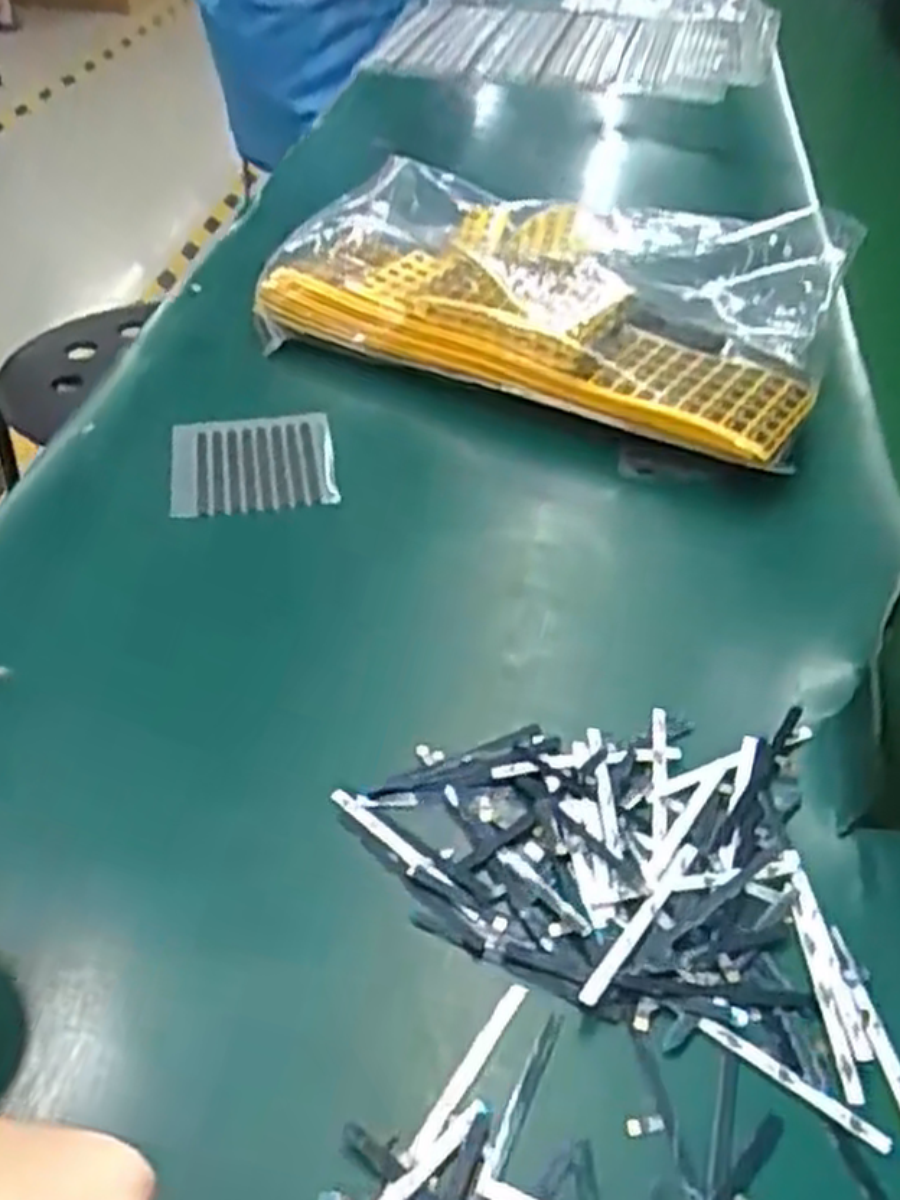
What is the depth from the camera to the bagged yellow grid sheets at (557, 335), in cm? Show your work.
Opposite edges: (277, 247), (818, 382)
Real size parallel to the image plane: about 28.0 cm
Size in the image = sqrt((818 - 277)^2 + (382 - 247)^2) = 558 px
Focal length: about 1050 px
Depth = focal length * real size / size in the image = 1050 * 28.0 / 558 = 52.7 cm
